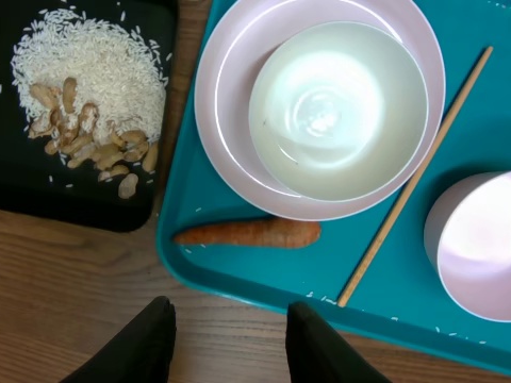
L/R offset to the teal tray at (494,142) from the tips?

0.214 metres right

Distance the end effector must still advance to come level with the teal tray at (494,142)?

0.200 metres

